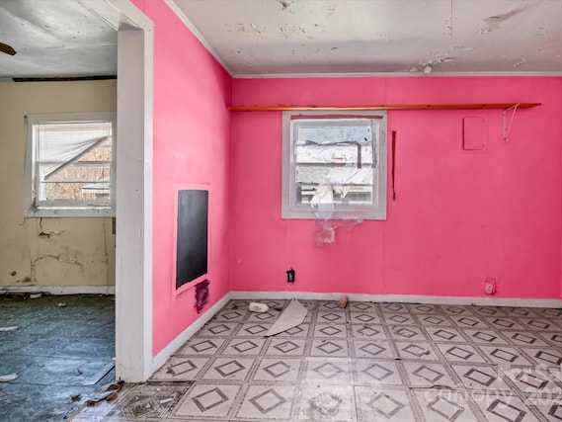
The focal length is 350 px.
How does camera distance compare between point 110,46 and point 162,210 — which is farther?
point 110,46

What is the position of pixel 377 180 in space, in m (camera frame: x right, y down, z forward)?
(1.02, -0.32, 3.70)

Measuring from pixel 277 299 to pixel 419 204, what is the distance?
182cm

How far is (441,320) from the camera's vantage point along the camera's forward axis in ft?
10.4

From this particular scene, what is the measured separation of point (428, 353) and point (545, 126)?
2.72 m

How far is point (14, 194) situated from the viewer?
4.03 meters

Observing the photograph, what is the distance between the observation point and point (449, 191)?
3648mm

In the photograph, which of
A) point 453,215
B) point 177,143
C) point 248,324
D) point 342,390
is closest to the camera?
point 342,390

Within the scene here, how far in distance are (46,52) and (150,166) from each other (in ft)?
7.23

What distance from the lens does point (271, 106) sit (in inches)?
146

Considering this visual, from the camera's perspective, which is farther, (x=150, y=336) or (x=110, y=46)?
(x=110, y=46)

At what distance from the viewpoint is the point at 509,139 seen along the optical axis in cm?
357

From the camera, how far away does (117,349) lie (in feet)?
6.78

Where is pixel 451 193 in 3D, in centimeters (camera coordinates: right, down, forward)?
(178, -18, 365)

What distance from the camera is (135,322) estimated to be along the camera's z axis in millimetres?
2047

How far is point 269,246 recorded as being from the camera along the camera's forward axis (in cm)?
386

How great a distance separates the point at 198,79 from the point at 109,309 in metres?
2.32

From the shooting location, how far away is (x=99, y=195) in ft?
13.3

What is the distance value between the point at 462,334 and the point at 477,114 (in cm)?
220

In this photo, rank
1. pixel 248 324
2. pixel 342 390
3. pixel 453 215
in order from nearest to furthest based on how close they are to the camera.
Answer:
1. pixel 342 390
2. pixel 248 324
3. pixel 453 215

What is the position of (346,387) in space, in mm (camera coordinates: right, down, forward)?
(372, 1009, 2007)

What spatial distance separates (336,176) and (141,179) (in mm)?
2239

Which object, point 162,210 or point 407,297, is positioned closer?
point 162,210
